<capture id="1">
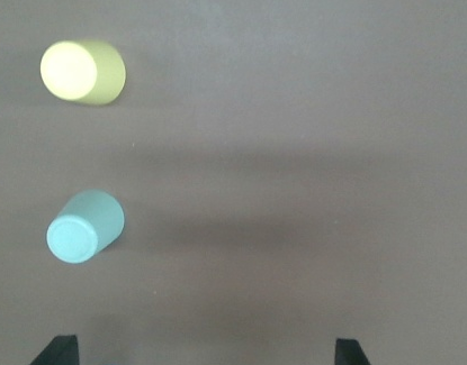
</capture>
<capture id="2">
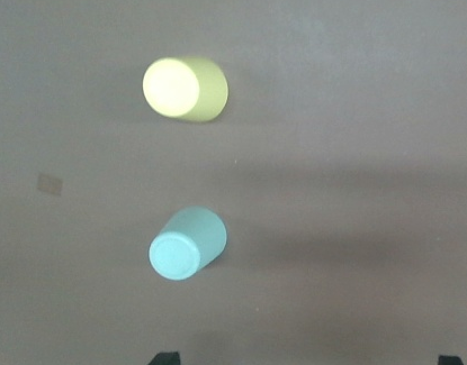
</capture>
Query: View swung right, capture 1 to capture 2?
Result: No.
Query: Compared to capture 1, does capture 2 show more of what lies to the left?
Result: Yes.
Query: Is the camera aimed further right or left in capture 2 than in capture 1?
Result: Left.
